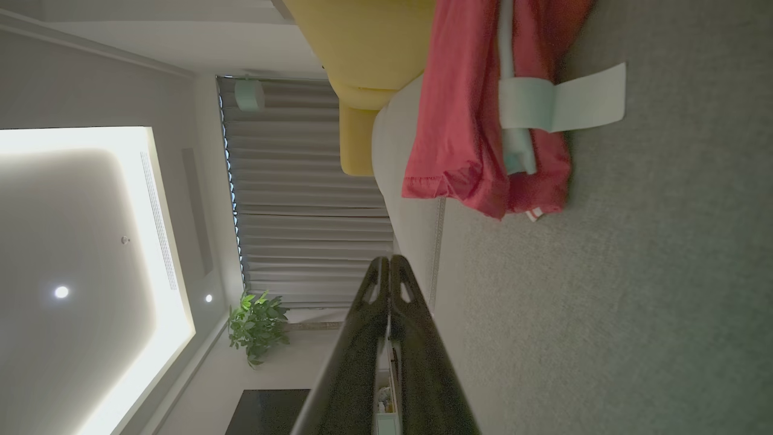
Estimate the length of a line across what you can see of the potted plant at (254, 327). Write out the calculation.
Real size: about 74.6 cm
Edges: (230, 346), (282, 307)
Size in the image = sqrt((282 - 230)^2 + (346 - 307)^2) = 65 px
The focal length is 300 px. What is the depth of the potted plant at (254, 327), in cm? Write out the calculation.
Distance = focal length * real size / size in the image = 300 * 74.6 / 65 = 344.3 cm
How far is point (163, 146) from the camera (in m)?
2.775
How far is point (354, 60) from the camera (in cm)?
88.3
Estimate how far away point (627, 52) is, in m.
0.122
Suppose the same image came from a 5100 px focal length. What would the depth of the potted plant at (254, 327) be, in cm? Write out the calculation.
Distance = focal length * real size / size in the image = 5100 * 74.6 / 65 = 5853.2 cm
